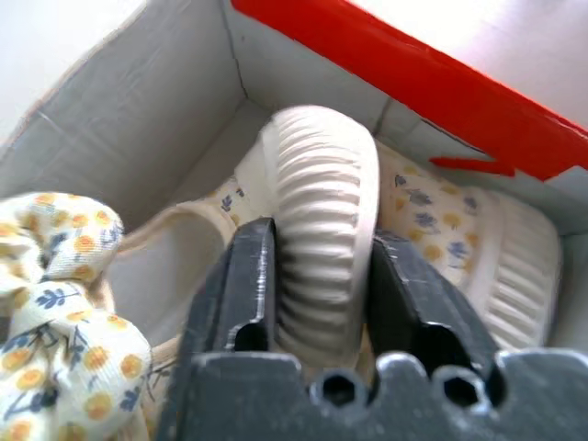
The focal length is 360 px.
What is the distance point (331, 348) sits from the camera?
8.3 centimetres

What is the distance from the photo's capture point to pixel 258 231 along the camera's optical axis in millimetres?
85

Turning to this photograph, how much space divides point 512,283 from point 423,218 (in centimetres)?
3.1

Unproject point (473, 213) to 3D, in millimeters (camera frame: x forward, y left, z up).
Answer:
(118, -60, 2)

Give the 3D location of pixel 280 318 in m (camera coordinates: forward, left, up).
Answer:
(0.085, 0.002, -0.023)

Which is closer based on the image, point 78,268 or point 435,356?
point 435,356

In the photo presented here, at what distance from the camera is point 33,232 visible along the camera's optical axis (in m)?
0.098

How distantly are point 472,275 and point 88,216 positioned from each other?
11.2 centimetres

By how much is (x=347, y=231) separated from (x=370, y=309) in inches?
0.72

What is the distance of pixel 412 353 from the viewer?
63 mm

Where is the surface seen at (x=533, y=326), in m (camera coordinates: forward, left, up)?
(0.097, -0.066, -0.029)

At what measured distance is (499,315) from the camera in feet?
0.322

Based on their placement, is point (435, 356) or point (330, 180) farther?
point (330, 180)

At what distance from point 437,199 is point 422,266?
5.9 centimetres

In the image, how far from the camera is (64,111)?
12.6 centimetres

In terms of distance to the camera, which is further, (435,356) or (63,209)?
(63,209)

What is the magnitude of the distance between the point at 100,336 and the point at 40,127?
0.079 m

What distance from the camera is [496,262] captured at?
0.105 meters

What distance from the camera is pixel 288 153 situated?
9.3 centimetres

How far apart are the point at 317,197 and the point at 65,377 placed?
0.073 m

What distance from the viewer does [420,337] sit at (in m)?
0.062
